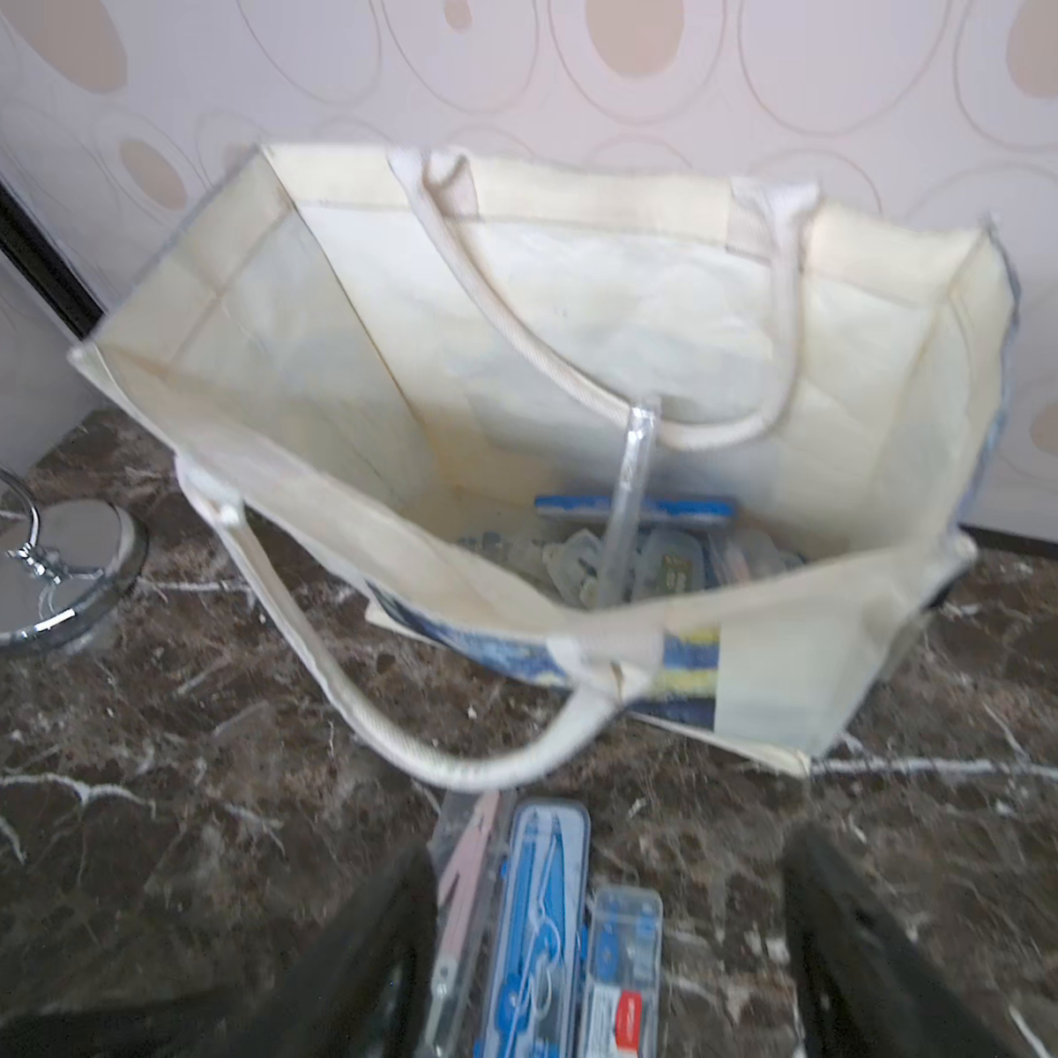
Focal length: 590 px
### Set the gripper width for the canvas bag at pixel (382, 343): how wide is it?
0.28 m, roughly.

